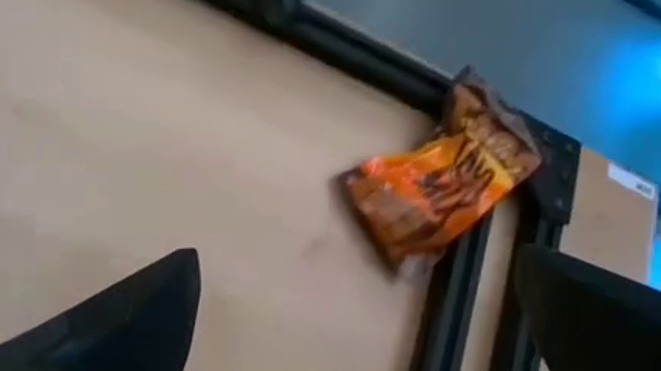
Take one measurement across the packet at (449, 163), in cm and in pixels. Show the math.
True size ≈ 11.6 cm
Edge pixels: (368, 234), (509, 113)
Apparent size = √((509 - 368)² + (234 - 113)²) = 186 px
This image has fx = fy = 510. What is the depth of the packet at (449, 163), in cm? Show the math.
Distance from the camera = focal length × true size / apparent size = 510 × 11.6 / 186 = 31.8 cm
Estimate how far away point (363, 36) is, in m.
0.31
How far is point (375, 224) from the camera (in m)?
0.29
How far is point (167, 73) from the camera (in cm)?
27.9
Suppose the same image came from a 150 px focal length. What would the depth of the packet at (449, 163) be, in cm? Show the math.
Distance from the camera = focal length × true size / apparent size = 150 × 11.6 / 186 = 9.4 cm
